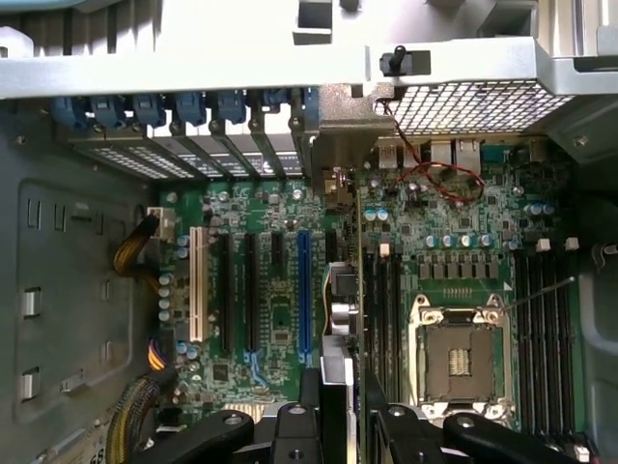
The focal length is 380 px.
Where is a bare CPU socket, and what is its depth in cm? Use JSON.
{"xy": [459, 360], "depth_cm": 28.5}
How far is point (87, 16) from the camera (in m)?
0.334
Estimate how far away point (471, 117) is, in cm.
22.7
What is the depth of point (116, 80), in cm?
15.1
